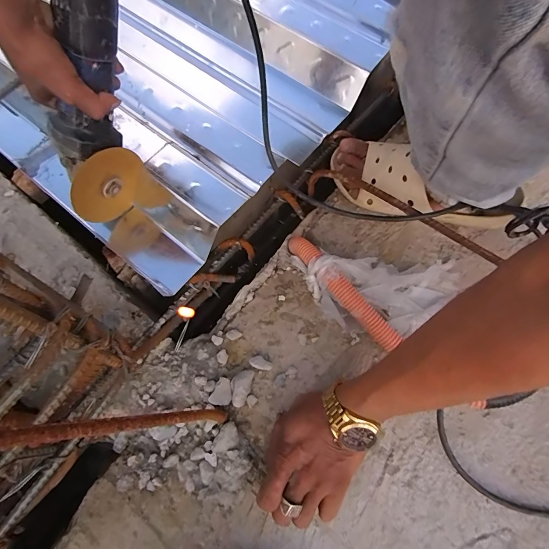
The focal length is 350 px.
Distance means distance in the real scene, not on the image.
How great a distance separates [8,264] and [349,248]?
0.37 metres

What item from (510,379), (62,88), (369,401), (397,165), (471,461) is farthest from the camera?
(397,165)

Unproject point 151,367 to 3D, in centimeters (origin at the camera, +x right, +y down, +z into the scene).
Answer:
(-15.1, 11.4, 42.1)

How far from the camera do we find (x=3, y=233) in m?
0.48

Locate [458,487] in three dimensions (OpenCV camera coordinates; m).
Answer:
(0.192, 0.223, 0.361)

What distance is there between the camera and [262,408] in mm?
401

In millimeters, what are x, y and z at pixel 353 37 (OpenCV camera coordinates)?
(120, -360, 525)

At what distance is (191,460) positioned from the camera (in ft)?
1.23

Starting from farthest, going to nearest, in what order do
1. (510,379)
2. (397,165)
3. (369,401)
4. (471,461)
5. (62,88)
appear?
(397,165) > (471,461) > (62,88) > (369,401) > (510,379)

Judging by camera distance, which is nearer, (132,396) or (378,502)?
(378,502)

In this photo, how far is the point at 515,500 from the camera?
0.36 metres

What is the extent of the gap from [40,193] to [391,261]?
536 millimetres

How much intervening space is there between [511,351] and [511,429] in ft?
0.85

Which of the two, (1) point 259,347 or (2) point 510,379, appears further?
(1) point 259,347

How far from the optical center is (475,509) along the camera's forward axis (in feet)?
1.17

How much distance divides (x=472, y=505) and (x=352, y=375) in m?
0.17

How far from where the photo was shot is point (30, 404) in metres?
0.41

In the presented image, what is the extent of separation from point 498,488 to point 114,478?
0.41 m

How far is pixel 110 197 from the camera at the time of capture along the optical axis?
1.415ft

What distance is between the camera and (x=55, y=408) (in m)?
0.28

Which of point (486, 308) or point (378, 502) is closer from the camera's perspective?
point (486, 308)

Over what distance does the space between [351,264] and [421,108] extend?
0.798 feet

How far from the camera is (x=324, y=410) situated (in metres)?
0.36
